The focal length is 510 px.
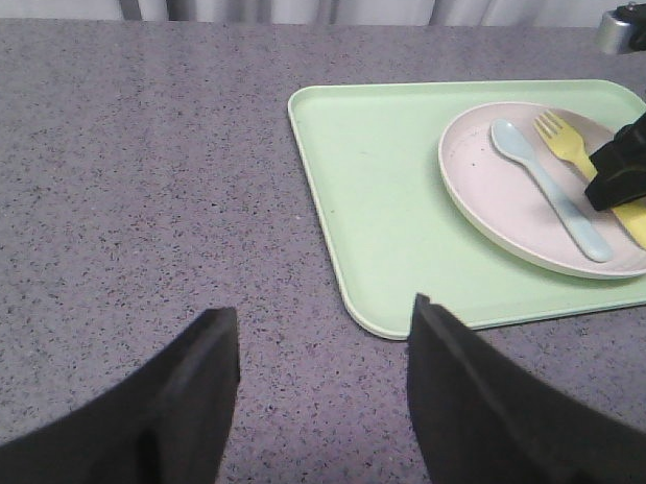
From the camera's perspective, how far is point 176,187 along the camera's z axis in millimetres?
391

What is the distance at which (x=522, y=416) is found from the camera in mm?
74

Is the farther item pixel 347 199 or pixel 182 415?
pixel 347 199

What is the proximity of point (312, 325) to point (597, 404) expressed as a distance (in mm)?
181

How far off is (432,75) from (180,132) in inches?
10.92

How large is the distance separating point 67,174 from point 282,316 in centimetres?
20.0

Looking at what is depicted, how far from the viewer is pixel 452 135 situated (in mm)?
441

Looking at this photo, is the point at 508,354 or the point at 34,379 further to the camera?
the point at 508,354

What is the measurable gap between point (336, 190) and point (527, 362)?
0.185 m

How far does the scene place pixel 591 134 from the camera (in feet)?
1.522

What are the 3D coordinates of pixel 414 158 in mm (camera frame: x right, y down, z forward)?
(81, -74, 446)

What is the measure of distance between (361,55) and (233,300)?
0.340m

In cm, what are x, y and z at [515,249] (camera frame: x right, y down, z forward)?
(13.5, 0.5, 36.3)

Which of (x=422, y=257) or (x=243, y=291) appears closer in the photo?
(x=243, y=291)

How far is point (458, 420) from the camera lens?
0.091 metres

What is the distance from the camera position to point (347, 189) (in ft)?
1.348

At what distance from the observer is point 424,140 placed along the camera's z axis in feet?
1.522

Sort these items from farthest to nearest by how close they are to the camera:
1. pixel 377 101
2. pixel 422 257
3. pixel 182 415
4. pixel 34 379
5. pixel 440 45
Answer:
pixel 440 45 > pixel 377 101 > pixel 422 257 > pixel 34 379 > pixel 182 415

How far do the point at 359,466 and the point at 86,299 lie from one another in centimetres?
19.0

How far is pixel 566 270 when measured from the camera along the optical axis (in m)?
0.356

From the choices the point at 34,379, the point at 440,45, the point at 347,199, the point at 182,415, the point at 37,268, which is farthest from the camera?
the point at 440,45

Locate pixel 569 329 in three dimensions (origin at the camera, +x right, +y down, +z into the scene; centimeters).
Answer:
(16.8, 5.9, 35.5)

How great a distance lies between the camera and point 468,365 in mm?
89
